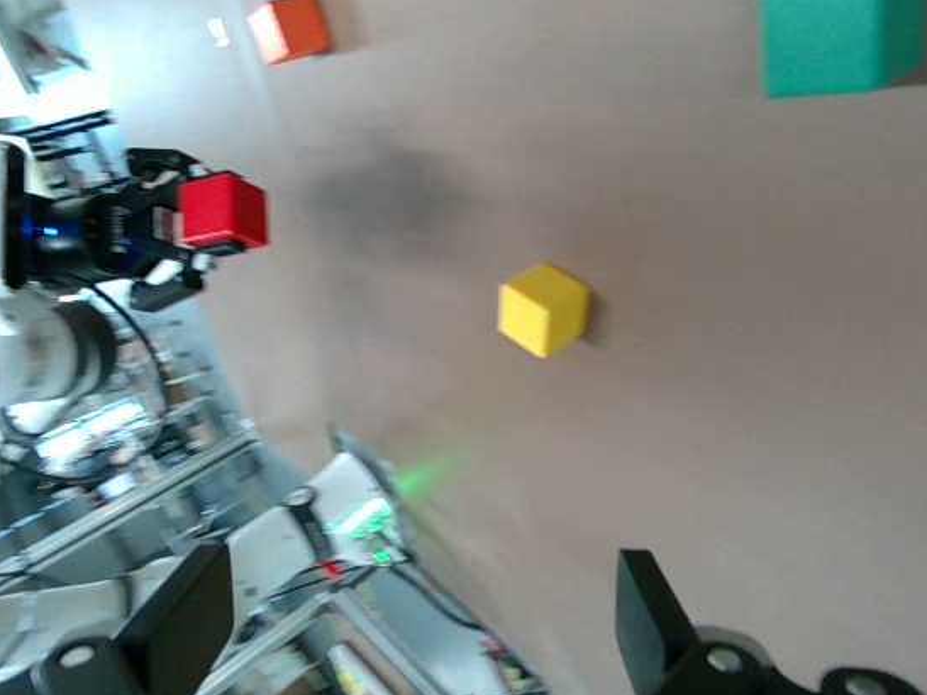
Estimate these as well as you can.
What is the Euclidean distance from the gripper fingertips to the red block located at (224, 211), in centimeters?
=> Estimated at 40.5cm.
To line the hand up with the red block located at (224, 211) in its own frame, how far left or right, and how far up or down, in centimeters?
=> Go 17.6cm to the left and 10.7cm up.
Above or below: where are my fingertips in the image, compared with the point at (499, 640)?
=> The fingertips appear above the point at (499, 640) in the image.
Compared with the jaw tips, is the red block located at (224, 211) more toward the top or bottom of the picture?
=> The red block located at (224, 211) is nearer the top of the picture than the jaw tips.
